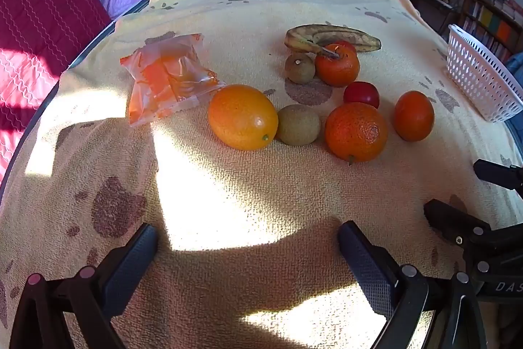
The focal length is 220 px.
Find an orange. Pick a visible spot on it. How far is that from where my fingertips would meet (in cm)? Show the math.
Where the fingertips would meet: at (247, 219), depth ≈ 13.1 cm
Orange: at (242, 117), depth ≈ 11.9 cm
Ahead = object depth - fingertip depth = 11.9 - 13.1 = -1.2 cm
Right of the fingertips ≈ -0.2 cm
Down from the fingertips ≈ -5.8 cm
Straight-line distance = √(ahead² + right² + down²) = √((-1.2)² + (-0.2)² + (-5.8)²) = 5.9 cm
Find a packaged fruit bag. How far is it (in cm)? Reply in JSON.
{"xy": [172, 81], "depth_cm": 13.2}
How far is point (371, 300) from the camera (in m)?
0.065
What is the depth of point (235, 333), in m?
0.080
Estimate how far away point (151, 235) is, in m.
0.099
